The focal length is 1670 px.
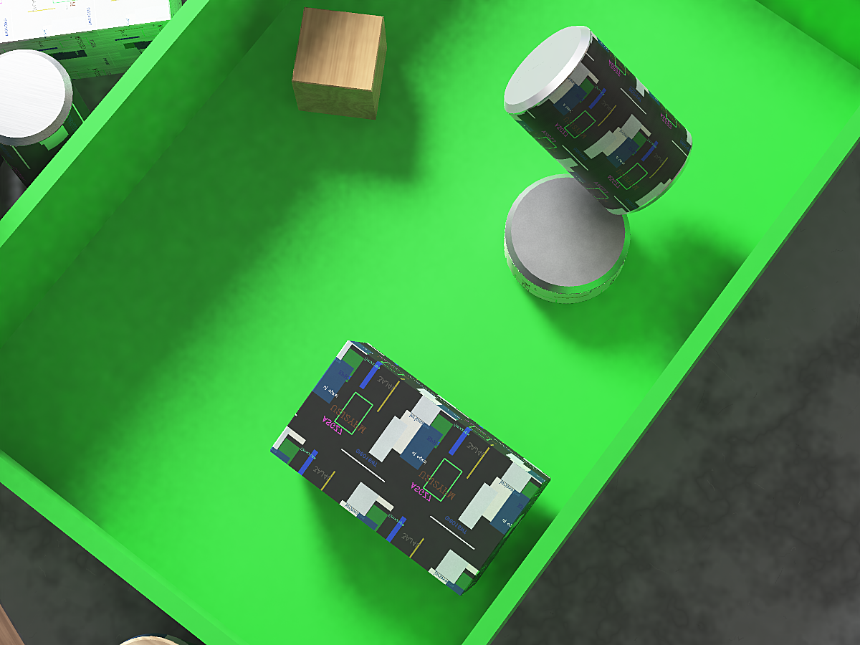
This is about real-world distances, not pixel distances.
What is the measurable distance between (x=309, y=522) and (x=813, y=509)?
337mm

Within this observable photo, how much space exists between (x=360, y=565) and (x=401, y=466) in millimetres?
94

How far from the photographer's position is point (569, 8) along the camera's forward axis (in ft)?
3.953

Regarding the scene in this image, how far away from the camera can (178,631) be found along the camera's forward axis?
1.106 meters

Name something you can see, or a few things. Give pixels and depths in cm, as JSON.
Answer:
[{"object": "box", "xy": [410, 465], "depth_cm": 105.4}]

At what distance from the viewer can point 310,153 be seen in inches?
46.52

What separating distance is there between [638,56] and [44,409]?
485mm

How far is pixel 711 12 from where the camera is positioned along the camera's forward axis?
1.202 m

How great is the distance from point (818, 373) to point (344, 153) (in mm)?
362

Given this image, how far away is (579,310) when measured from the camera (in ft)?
3.777

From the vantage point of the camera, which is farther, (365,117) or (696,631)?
(365,117)

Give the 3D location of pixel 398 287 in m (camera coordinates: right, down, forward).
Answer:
(-0.022, -0.025, 1.157)

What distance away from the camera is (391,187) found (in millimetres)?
1175

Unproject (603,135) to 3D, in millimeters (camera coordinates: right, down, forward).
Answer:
(110, -118, 1055)

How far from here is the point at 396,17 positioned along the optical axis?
1205mm

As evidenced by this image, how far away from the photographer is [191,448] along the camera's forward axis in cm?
113.2

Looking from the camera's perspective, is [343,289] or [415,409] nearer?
[415,409]

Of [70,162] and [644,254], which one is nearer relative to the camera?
[70,162]
